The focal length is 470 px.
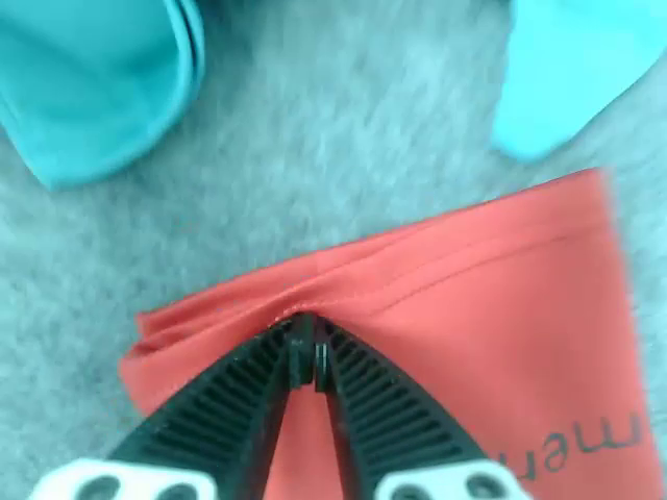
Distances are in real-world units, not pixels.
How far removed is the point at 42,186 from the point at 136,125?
38mm

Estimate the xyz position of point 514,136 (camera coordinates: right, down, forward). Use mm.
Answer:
(56, -37, 155)

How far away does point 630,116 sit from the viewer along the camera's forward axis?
159 millimetres

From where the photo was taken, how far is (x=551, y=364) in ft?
0.498

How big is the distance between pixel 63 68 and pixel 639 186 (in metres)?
0.186

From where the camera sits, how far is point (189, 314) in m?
0.149

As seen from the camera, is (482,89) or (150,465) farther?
(482,89)

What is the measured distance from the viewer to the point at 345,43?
148mm

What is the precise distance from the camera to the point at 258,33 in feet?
0.478

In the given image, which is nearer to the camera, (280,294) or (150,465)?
(150,465)

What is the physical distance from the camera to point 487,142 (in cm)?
15.7

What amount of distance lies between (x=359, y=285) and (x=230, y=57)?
81 millimetres

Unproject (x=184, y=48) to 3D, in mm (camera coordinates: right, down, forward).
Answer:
(-40, -51, 118)

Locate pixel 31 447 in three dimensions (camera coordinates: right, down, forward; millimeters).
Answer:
(-104, 66, 157)

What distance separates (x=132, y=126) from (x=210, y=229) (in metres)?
0.038

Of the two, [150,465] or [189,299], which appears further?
[189,299]

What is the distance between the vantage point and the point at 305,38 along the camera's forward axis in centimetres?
14.7

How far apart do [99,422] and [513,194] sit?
0.517 ft

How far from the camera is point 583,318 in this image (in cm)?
15.2

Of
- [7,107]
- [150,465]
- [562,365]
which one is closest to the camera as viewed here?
[150,465]

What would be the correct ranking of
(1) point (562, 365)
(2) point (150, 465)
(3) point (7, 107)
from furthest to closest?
(1) point (562, 365), (3) point (7, 107), (2) point (150, 465)

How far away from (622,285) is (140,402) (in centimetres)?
16.2

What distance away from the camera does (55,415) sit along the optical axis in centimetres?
15.7
